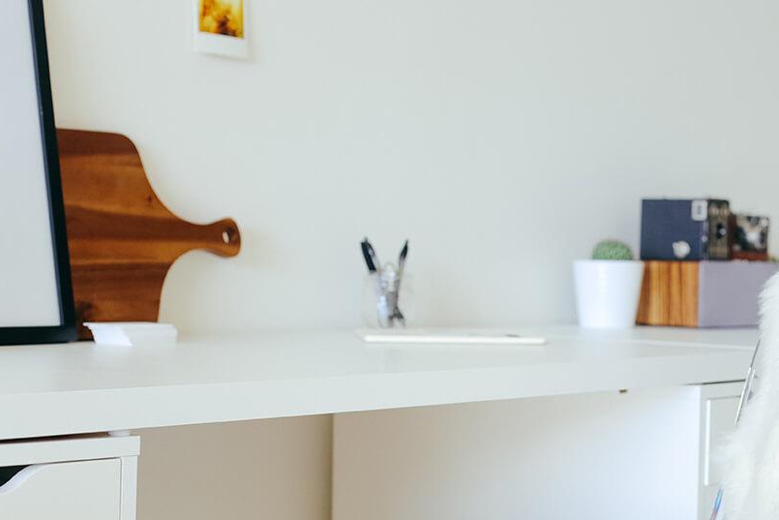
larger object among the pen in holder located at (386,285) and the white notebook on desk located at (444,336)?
the white notebook on desk
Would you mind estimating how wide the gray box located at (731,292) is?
approx. 0.16 m
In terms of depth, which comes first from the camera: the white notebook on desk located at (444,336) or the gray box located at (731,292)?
the white notebook on desk
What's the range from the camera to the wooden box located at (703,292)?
approx. 2.89 m
